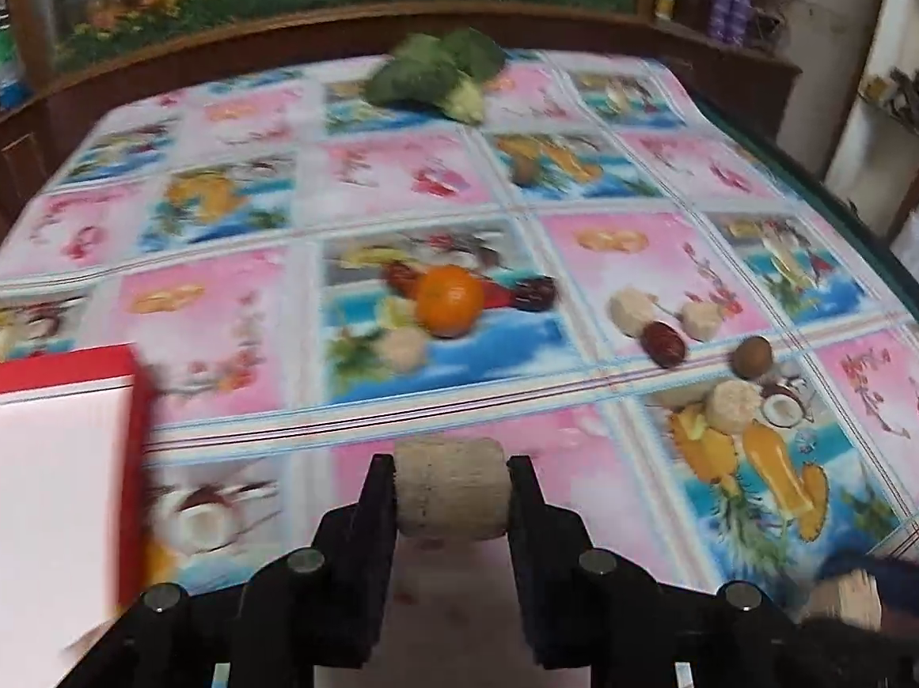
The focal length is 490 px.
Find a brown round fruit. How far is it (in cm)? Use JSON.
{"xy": [661, 341], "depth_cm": 22.6}
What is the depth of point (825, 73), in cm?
103.6
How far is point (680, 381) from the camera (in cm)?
22.5
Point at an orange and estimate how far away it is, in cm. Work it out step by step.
Location: (450, 295)
Opposite edges: (450, 265), (450, 338)
Apparent size = 338 - 265 = 73 px
Real size ~ 3.4 cm
Depth = focal length * real size / apparent size = 490 * 3.4 / 73 = 22.8 cm
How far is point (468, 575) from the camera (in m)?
0.162
